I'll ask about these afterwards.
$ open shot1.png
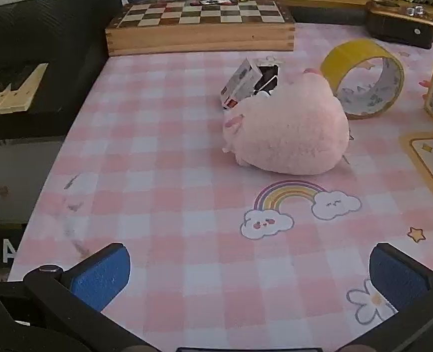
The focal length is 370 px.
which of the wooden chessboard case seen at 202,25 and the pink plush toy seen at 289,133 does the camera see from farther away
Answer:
wooden chessboard case
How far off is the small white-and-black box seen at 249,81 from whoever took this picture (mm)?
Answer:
394
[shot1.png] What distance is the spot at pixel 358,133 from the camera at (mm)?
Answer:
380
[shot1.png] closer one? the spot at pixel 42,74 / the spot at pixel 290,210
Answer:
spot at pixel 290,210
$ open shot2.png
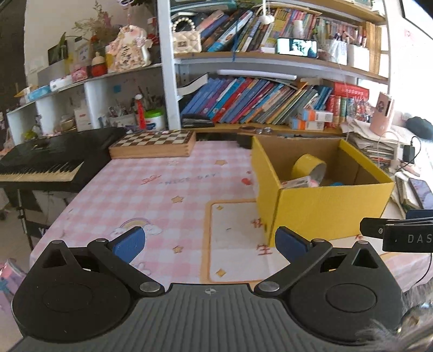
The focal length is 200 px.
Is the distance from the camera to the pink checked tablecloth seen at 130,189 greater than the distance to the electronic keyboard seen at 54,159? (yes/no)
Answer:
no
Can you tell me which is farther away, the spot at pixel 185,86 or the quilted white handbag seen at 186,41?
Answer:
spot at pixel 185,86
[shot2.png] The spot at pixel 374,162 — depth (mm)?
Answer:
531
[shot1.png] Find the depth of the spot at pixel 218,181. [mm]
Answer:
331
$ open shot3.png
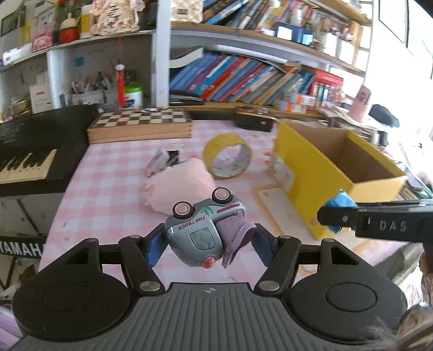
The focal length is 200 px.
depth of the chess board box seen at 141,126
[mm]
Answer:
493
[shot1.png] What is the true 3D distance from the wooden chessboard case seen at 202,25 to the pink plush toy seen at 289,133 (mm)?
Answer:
303
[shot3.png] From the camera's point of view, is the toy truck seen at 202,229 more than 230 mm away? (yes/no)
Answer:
no
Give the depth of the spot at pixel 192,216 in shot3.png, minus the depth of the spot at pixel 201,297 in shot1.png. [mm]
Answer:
-119
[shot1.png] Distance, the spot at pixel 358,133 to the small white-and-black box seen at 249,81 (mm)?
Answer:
130
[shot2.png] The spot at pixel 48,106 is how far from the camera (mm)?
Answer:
836
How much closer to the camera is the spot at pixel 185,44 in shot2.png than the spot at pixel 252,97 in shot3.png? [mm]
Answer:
162
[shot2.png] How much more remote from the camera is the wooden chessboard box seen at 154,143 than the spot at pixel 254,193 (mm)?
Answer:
182
